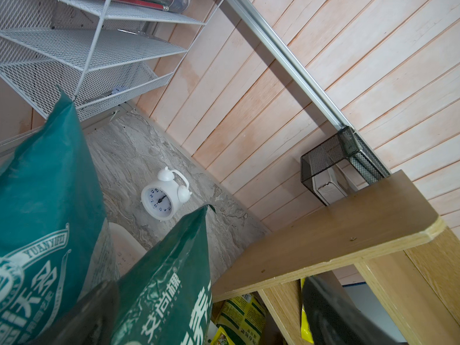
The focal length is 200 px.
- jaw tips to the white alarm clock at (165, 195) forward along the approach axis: 29 cm.
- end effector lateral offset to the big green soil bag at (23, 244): Left: 9 cm.
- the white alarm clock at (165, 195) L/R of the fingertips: Left.
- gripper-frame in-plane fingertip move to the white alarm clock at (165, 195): Left: 10 cm; down: 14 cm.
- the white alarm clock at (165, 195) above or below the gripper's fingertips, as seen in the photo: Above.
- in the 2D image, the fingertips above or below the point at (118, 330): Above.
